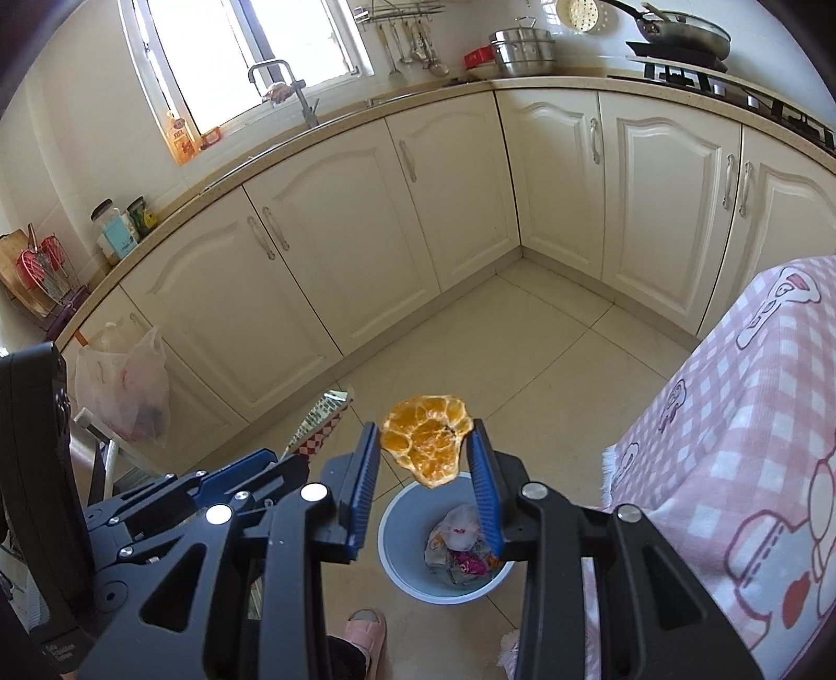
I'm about to grab the orange peel. How wide is it? [m] Just the number.
0.031
